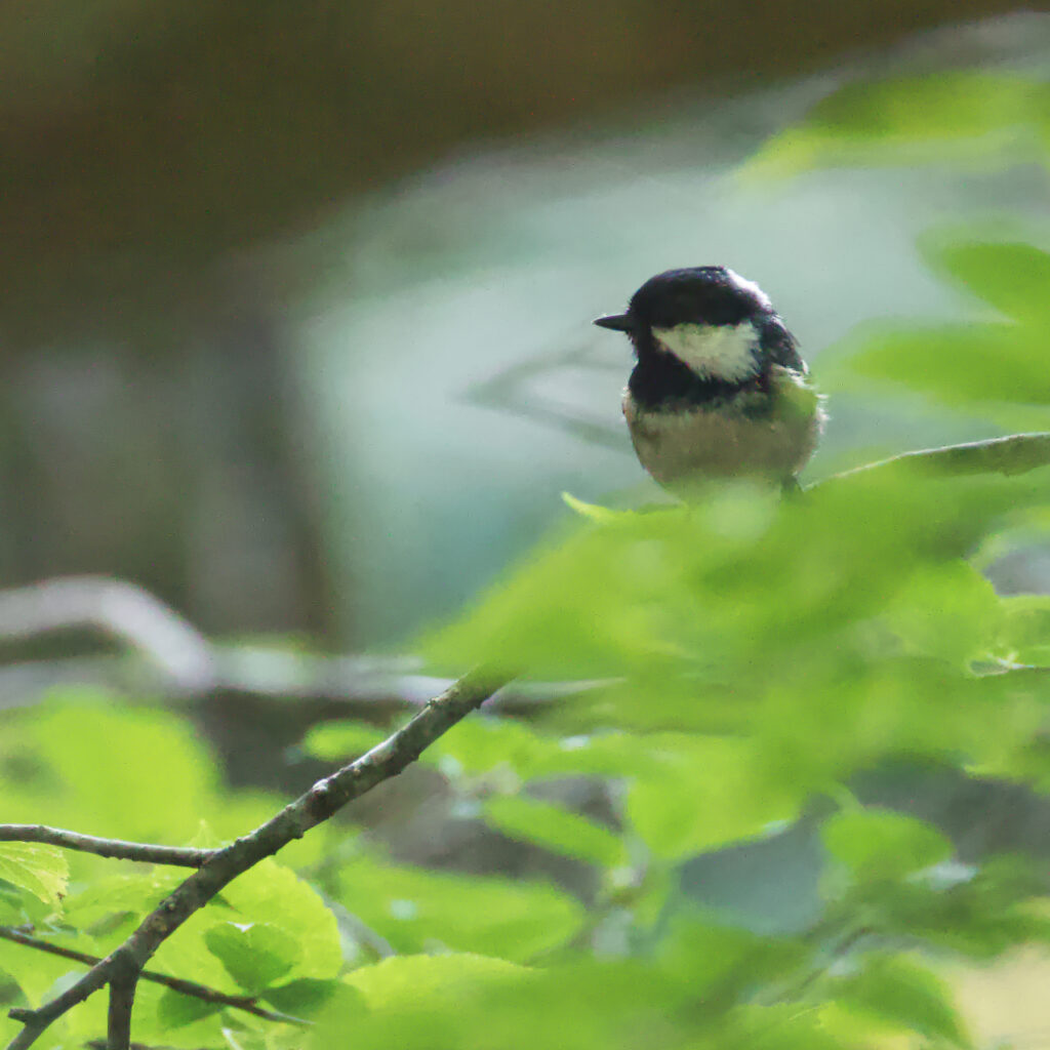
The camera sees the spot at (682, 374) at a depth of 0.387 meters.
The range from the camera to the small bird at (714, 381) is 0.383 meters.
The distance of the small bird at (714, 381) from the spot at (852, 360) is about 0.181 meters.
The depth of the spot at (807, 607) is 0.194 meters.
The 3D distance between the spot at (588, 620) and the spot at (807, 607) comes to 0.025 meters.
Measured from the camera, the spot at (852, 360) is 0.203 meters away.
